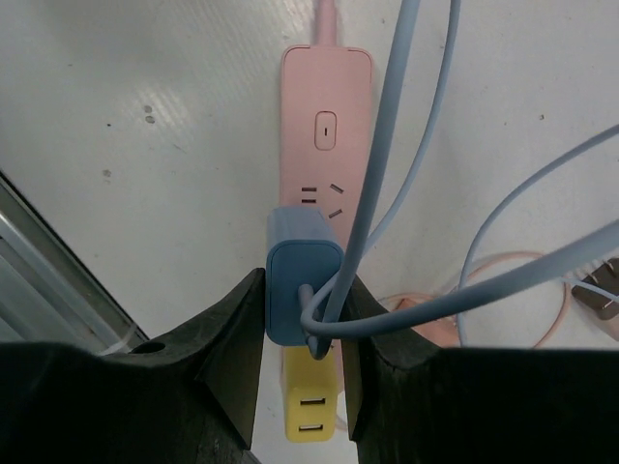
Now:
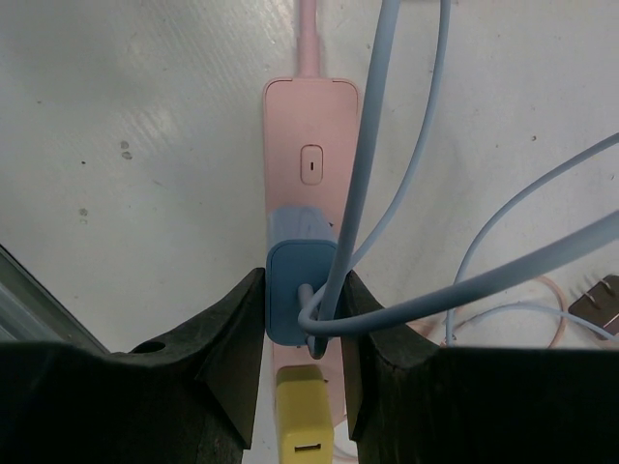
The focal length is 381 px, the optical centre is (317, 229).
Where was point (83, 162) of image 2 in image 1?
[108, 125]
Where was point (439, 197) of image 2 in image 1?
[447, 172]
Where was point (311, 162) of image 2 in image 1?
[325, 128]
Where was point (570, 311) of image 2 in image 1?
[573, 293]
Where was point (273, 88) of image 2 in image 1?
[291, 55]
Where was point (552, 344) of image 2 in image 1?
[553, 328]
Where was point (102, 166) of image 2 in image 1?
[125, 129]
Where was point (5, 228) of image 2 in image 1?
[33, 186]
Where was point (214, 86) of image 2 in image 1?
[234, 55]
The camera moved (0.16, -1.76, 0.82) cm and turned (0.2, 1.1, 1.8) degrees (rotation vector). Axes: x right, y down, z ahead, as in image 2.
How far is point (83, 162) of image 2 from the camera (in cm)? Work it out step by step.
Same point in image 1: (108, 125)
Lens distortion: small
Without the rotation = (108, 125) rotated by (-0.2, -1.1, -1.8) degrees = (95, 132)
Disparity in y = 132 - 162 = -30 px
Pixels from centre = 132 - 229 = -97 px
Depth = (focal length * move down - pixels from centre * move ahead) / disparity = (381 * (-1.76) - (-97) * 0.82) / (-30) = (-670.56 - (-79.54)) / (-30) = -591.02 / (-30) = 19.7 cm
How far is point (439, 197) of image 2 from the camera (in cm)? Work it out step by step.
Same point in image 1: (447, 172)
Lens distortion: small
Without the rotation = (447, 172) rotated by (-0.2, -1.1, -1.8) degrees = (437, 170)
Disparity in y = 170 - 197 = -27 px
Pixels from centre = 170 - 229 = -59 px
Depth = (focal length * move down - pixels from centre * move ahead) / disparity = (381 * (-1.76) - (-59) * 0.82) / (-27) = (-670.56 - (-48.38)) / (-27) = -622.18 / (-27) = 23.0 cm
